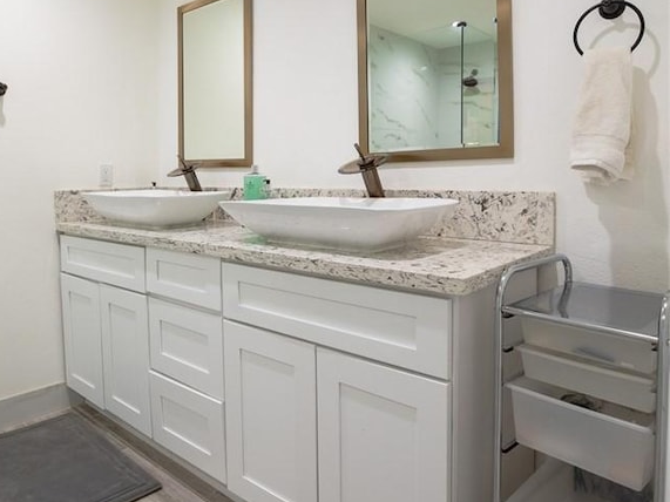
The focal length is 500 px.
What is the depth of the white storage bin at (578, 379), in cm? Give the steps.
Edge pixels: (521, 360), (655, 398)
Physical span ≈ 28.0 cm
Span in pixels = sqrt((655 - 521)^2 + (398 - 360)^2) = 139 px
Distance = focal length * physical span / span in pixels = 500 * 28.0 / 139 = 100.7 cm
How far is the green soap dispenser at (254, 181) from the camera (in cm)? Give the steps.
Edge pixels: (255, 166), (255, 200)
Physical span ≈ 14.2 cm
Span in pixels = 200 - 166 = 34 px
Distance = focal length * physical span / span in pixels = 500 * 14.2 / 34 = 208.8 cm
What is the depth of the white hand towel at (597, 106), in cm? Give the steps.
Edge pixels: (614, 46), (595, 177)
Physical span ≈ 31.9 cm
Span in pixels = sqrt((614 - 595)^2 + (177 - 46)^2) = 132 px
Distance = focal length * physical span / span in pixels = 500 * 31.9 / 132 = 120.8 cm
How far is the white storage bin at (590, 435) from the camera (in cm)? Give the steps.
Edge pixels: (511, 408), (653, 462)
Physical span ≈ 30.4 cm
Span in pixels = sqrt((653 - 511)^2 + (462 - 408)^2) = 152 px
Distance = focal length * physical span / span in pixels = 500 * 30.4 / 152 = 100.0 cm
